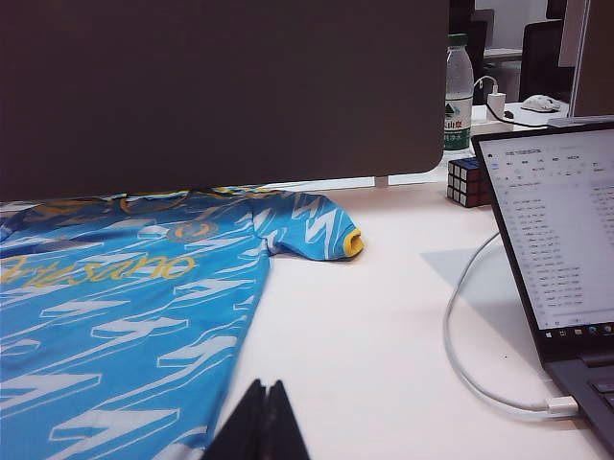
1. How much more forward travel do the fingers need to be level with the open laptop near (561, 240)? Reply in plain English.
The gripper's remaining advance to be level with the open laptop near (561, 240) is 9.7 in.
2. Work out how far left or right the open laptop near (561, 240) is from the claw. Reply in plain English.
Relative to the jaws, the side-to-side position of the open laptop near (561, 240) is 8.3 in right.
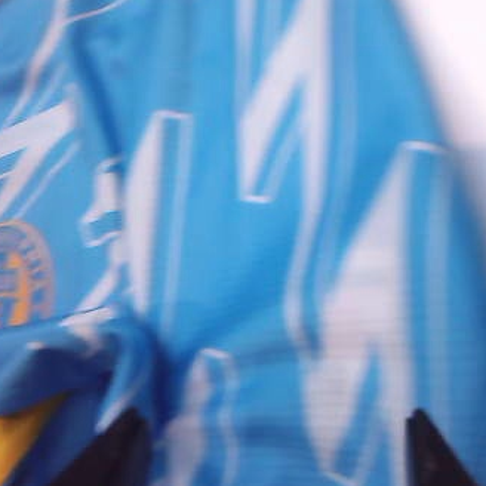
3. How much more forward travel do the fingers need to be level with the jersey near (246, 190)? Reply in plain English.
The gripper's remaining advance to be level with the jersey near (246, 190) is 5.2 in.
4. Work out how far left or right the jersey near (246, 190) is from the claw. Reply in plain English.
Relative to the jaws, the side-to-side position of the jersey near (246, 190) is 1.1 in left.
